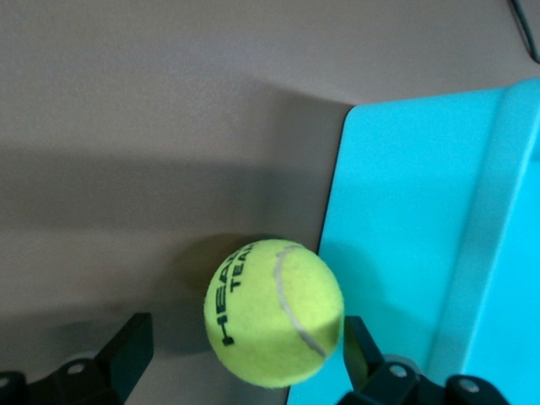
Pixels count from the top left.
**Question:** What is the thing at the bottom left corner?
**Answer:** It is a black gripper finger.

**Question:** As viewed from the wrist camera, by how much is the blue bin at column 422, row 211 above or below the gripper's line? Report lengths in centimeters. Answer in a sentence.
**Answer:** The gripper-frame vertical offset from the gripper line to the blue bin at column 422, row 211 comes out to 5.7 cm up.

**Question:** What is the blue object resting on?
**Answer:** A grey surface.

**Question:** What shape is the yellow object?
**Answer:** It is round, like a sphere.

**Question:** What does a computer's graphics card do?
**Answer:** It processes and renders images for display on a screen.

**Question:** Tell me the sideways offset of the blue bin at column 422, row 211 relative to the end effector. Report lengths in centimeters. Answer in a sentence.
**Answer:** Laterally, the blue bin at column 422, row 211 lies away from the gripper tips by 8.2 cm to the right.

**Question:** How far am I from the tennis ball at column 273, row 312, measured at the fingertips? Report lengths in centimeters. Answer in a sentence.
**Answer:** The gap from the gripper tips to the tennis ball at column 273, row 312 is around 3.7 cm.

